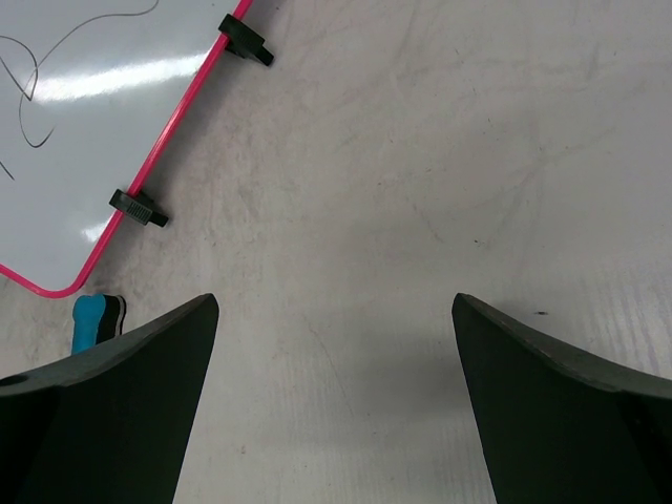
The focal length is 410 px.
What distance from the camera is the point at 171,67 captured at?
29.2 centimetres

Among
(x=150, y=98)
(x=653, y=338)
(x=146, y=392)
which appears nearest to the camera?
(x=146, y=392)

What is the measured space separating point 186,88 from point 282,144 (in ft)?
0.275

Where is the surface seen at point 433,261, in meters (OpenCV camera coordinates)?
(0.052, 0.002, 0.221)

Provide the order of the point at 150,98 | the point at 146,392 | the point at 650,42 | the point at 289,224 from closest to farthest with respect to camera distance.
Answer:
the point at 146,392, the point at 650,42, the point at 289,224, the point at 150,98

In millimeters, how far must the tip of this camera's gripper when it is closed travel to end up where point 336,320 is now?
92

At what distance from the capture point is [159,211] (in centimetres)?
30.9

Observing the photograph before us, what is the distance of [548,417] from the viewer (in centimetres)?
8.4

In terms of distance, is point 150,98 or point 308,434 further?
point 150,98

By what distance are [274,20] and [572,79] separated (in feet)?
0.717

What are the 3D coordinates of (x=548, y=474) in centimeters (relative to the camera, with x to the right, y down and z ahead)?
(4.4, 4.5, 8.4)

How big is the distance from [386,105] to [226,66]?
0.152 meters

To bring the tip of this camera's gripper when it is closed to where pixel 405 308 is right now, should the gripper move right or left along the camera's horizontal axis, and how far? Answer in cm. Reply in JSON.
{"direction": "right", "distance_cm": 3.9}

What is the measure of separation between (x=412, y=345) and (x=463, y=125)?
12.5 cm

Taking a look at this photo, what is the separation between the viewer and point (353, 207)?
9.81 inches

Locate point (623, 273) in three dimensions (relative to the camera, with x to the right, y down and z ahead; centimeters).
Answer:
(12.7, 0.7, 18.1)

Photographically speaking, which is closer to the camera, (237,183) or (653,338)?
(653,338)

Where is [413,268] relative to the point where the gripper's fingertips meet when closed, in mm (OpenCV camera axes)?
(43, -12, 75)

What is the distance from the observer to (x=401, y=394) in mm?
214

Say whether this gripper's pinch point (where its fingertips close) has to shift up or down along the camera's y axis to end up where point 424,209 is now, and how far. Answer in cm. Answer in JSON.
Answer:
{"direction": "up", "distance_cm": 4.4}

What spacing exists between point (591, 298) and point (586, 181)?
0.185ft

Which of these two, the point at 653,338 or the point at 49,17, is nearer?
the point at 653,338

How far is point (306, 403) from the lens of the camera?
0.237 meters

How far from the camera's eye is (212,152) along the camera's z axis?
31.4 centimetres

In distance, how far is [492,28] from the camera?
0.232 meters

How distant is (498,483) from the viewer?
0.111 metres

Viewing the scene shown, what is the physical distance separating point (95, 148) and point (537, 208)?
0.299m
